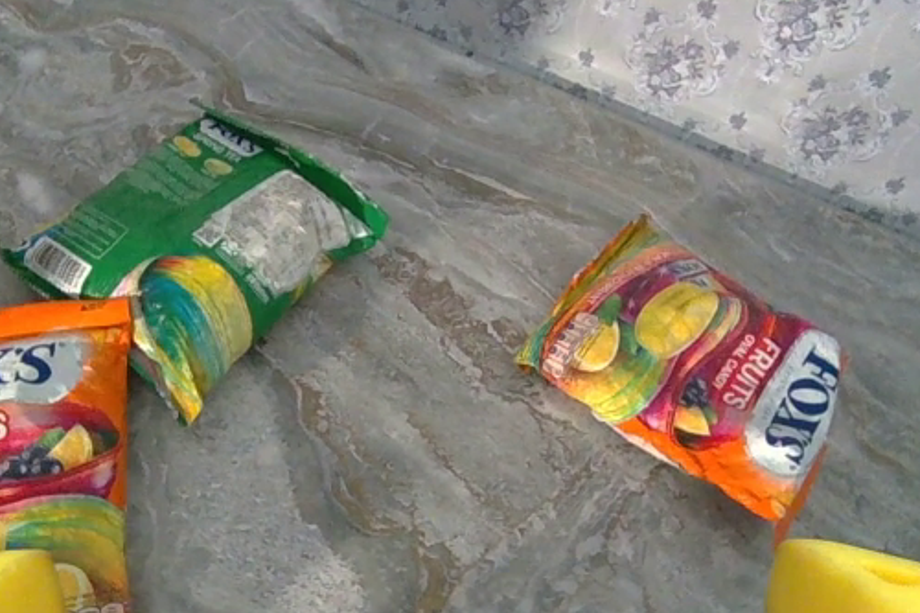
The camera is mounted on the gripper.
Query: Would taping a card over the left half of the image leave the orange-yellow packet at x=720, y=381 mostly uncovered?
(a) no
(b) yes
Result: b
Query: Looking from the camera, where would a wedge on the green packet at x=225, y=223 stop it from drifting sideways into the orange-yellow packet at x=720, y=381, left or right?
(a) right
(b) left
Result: a
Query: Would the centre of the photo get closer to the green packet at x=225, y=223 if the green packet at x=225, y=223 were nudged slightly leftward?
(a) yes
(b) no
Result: b
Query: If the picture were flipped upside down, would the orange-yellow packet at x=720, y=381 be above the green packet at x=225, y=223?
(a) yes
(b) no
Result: a
